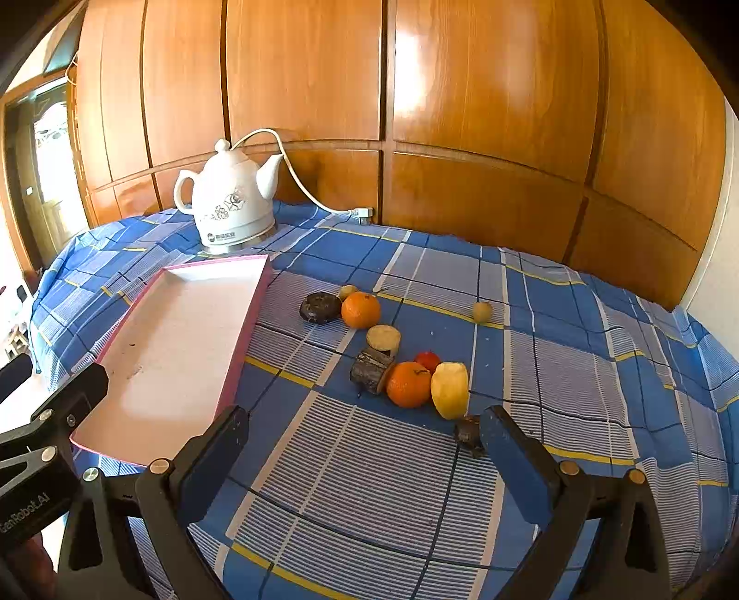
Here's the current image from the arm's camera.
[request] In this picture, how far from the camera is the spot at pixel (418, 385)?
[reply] Roughly 222 millimeters
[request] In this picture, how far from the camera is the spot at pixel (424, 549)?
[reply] Roughly 144 millimeters
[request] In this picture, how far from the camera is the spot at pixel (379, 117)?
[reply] Roughly 416 millimeters
